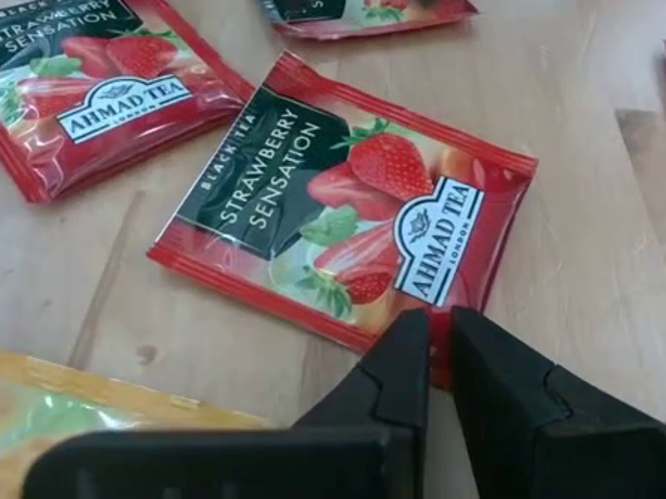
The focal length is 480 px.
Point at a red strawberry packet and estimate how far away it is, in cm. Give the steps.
Location: (343, 218)
Opposite edges: (214, 154), (493, 275)
Size in pixels = sqrt((493 - 214)^2 + (275 - 154)^2) = 304 px
Physical size ≈ 7.4 cm
Distance = focal length * physical size / size in pixels = 480 * 7.4 / 304 = 11.7 cm
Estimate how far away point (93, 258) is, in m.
0.11
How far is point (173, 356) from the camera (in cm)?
10.1
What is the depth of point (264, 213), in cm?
11.5
